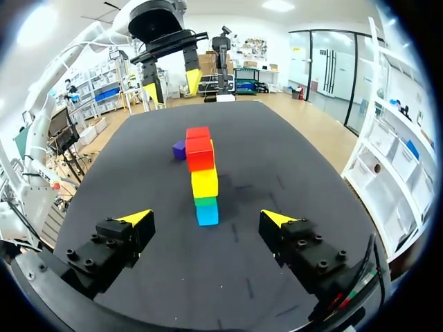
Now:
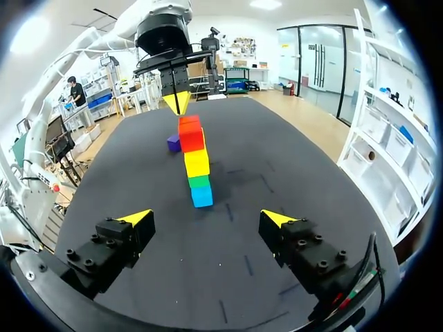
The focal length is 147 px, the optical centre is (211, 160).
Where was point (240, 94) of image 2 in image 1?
[249, 96]
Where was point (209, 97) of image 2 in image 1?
[217, 97]
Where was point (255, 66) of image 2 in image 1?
[265, 67]
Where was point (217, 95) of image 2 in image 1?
[226, 96]
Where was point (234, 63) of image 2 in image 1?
[244, 63]
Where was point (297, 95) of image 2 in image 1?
[305, 99]
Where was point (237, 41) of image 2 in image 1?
[248, 42]
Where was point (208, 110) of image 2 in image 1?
[217, 113]
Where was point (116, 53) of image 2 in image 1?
[124, 48]
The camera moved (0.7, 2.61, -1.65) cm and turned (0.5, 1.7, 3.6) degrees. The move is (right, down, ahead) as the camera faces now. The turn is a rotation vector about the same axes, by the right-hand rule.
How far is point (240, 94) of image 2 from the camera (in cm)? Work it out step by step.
In image 1: (249, 96)
Lens distortion: too large to triangulate
Estimated depth ≈ 371.4 cm
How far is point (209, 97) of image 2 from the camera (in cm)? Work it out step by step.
In image 1: (217, 97)
Lens distortion: too large to triangulate
Estimated depth ≈ 244.3 cm
